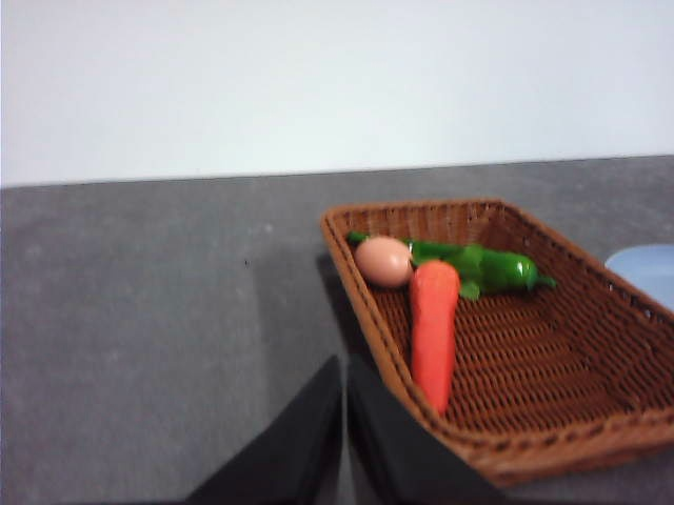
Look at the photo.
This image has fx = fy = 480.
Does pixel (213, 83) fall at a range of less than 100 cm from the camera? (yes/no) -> yes
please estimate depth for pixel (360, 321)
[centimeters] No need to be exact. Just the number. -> 29
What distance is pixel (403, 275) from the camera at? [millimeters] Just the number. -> 404
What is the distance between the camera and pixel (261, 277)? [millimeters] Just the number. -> 461
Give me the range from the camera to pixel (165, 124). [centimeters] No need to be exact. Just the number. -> 67
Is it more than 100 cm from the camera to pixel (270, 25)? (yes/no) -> no
